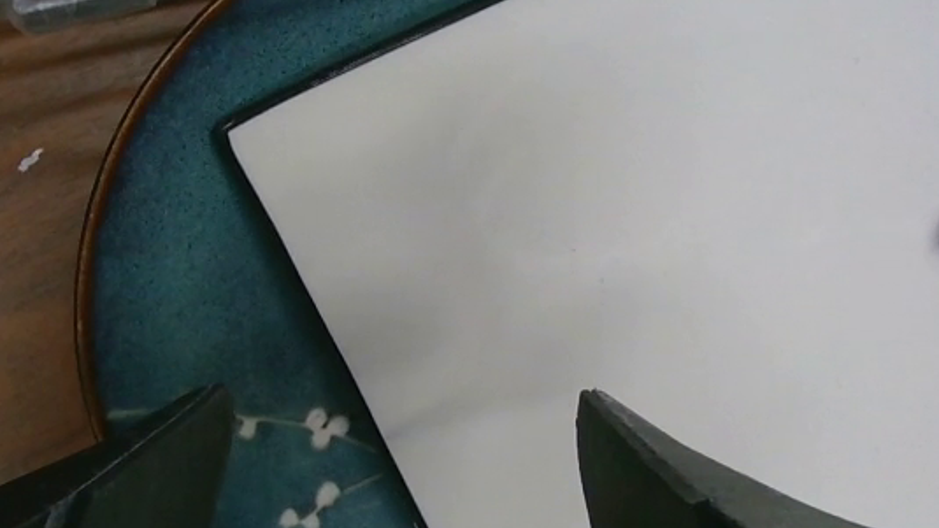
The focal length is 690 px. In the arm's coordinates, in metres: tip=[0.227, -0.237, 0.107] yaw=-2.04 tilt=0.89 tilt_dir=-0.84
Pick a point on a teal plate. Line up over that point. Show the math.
Teal plate: at (200, 285)
Going straight down, the gripper lands at: (333, 368)
Gap right in the image ≈ -0.037 m
Gap up in the image ≈ 0.025 m
Image right, in the arm's axes = (cos(yaw), sin(yaw)) = (cos(-2.04), sin(-2.04)) = (-0.452, -0.892)
Image up, in the arm's axes = (-sin(yaw), cos(yaw)) = (0.892, -0.452)
Move = gap right × image right + gap up × image up = -0.037 × (-0.452, -0.892) + 0.025 × (0.892, -0.452) = (0.039, 0.022) m
New position = tip + move = (0.227, -0.237) + (0.039, 0.022) = (0.266, -0.215) m
Distance to move = √(0.039² + 0.022²) = 0.045 m
Already lined up (within 0.02 m)? 0.045 ≥ 0.02, so no
